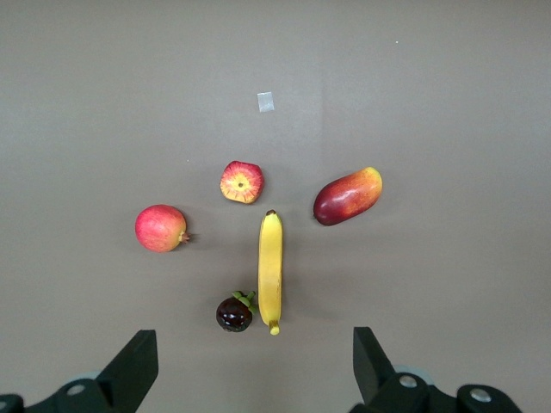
**Tell me the x, y and z of the apple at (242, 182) as seen from the camera, in centimeters, with x right, y down, z forward.**
(-5.4, -4.1, 50.6)

**Express the location of the long yellow banana relative to the camera as a 3D vector in centimeters, with the axes being x right, y down, z forward.**
(-1.2, 5.6, 54.1)

